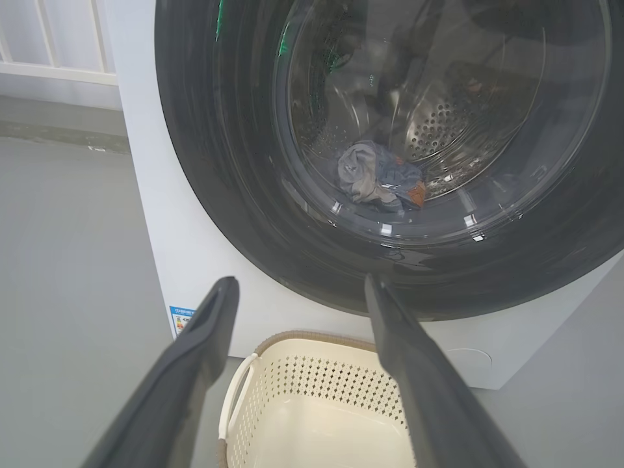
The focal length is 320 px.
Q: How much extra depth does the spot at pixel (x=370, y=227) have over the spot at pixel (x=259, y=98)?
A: 9.2 cm.
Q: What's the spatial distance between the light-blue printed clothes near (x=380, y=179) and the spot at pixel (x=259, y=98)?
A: 18.5 cm.
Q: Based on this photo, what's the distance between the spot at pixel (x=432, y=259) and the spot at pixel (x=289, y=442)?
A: 35.3 cm.
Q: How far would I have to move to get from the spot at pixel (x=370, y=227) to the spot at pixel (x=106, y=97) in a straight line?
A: 104.9 cm.
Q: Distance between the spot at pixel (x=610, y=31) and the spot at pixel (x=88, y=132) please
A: 114.8 cm.
